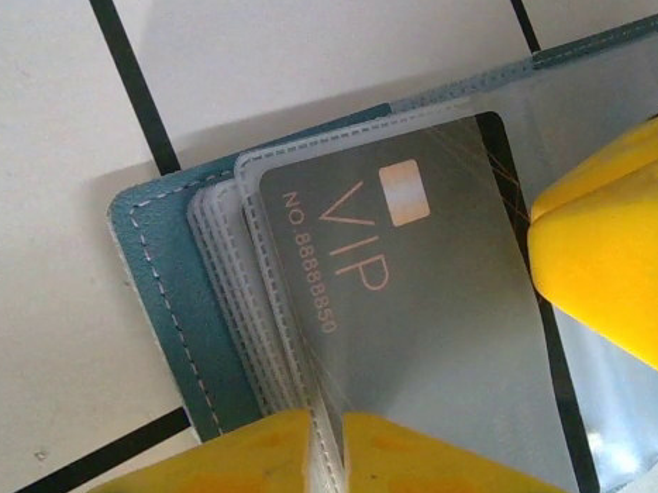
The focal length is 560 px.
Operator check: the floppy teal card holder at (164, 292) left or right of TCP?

Easy: left.

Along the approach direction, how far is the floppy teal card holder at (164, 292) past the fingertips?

Roughly 1 cm ahead of the tips.

